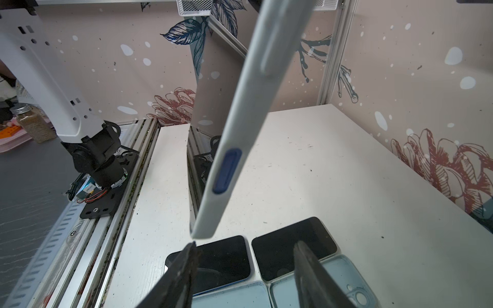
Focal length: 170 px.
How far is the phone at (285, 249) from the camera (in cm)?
32.7
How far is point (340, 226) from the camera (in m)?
0.352
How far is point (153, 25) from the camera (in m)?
0.539
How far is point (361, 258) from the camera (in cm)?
30.8
